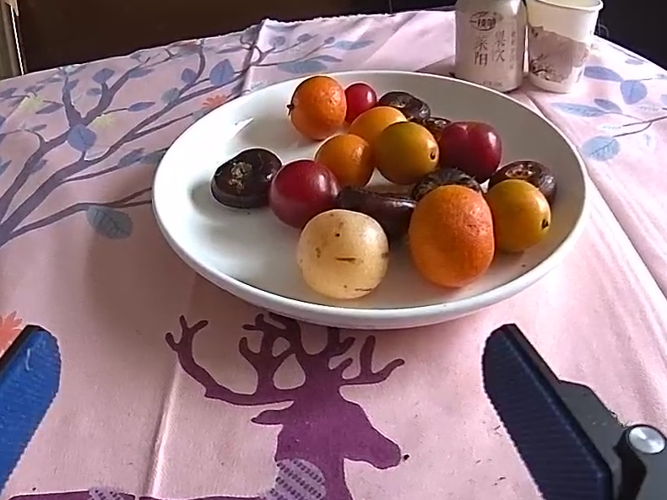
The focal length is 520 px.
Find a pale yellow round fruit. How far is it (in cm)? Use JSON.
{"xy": [343, 255], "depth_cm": 22.5}
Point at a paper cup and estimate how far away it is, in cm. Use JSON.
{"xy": [561, 35], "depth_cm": 38.0}
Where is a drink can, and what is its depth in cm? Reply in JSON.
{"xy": [489, 35], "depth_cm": 40.0}
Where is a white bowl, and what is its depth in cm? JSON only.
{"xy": [193, 215], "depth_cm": 30.5}
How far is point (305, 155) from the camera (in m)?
0.365
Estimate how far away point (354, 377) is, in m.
0.216
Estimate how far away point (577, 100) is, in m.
0.398
